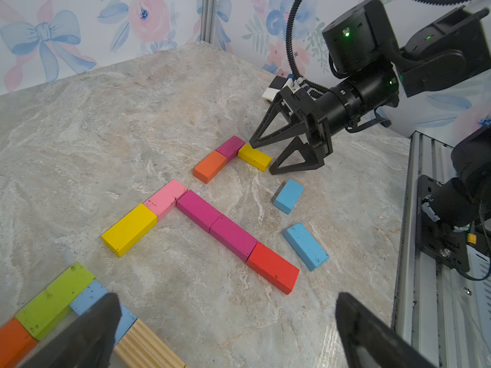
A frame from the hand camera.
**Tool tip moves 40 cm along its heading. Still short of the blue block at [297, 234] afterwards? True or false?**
false

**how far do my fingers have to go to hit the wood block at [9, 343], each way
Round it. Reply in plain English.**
Looks like 19 cm to the left, 12 cm down and 5 cm forward.

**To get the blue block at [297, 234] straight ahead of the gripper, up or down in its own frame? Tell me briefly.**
Shift down.

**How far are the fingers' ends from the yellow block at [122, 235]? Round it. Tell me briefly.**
That's about 22 cm.

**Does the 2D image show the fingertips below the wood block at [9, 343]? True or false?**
False.

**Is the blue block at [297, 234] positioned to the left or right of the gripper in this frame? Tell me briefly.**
The answer is right.

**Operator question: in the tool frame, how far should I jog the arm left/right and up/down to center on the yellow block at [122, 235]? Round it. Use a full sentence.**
It's 13 cm to the left and 10 cm down in the gripper's frame.

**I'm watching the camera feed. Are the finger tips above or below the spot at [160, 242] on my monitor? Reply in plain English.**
The finger tips appear below the spot at [160, 242] in the camera image.

